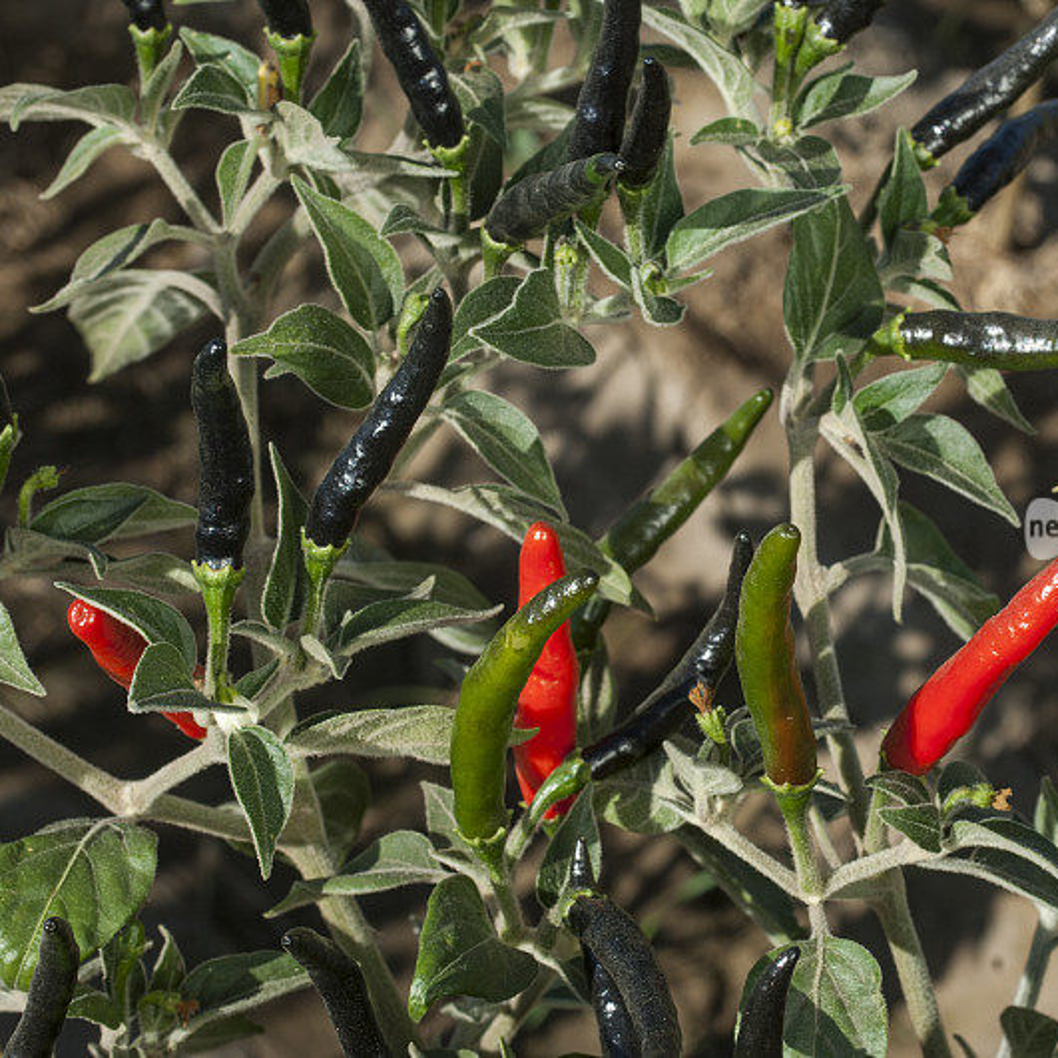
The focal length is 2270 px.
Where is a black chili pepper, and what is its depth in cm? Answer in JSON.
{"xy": [381, 429], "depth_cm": 45.1}
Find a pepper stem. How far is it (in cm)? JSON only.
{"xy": [218, 622], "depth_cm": 45.8}
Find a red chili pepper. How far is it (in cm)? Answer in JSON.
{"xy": [546, 676], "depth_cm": 51.0}
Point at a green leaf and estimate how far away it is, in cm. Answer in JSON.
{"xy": [64, 887], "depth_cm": 45.7}
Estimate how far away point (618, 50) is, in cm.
47.2
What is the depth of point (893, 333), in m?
0.53
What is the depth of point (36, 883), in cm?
45.6
